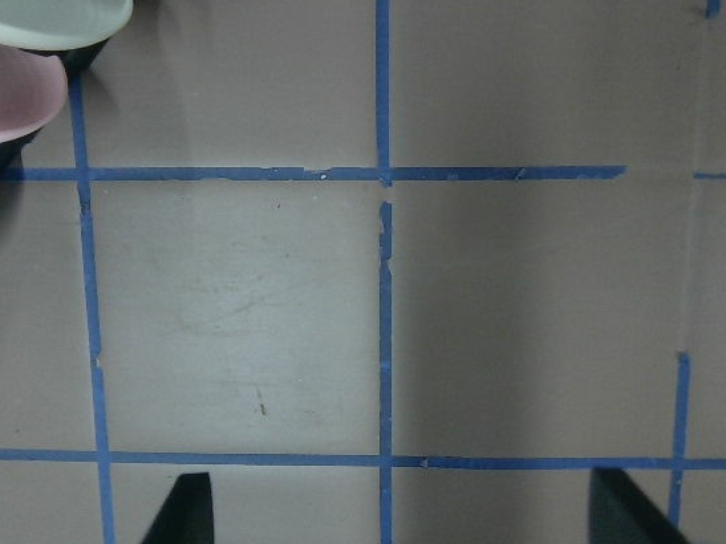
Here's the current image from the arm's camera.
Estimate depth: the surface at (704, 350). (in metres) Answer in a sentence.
Seen from the camera, the surface at (704, 350) lies at a depth of 0.50m.
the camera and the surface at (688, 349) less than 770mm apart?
Yes.
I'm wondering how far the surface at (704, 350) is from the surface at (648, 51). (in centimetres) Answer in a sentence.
The segment joining the surface at (648, 51) and the surface at (704, 350) has a length of 24cm.
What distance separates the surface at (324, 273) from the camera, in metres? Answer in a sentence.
Along the camera's viewing axis, the surface at (324, 273) is 0.50m out.
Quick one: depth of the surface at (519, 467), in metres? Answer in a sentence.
The surface at (519, 467) sits 0.53m from the camera.
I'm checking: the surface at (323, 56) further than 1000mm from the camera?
No.
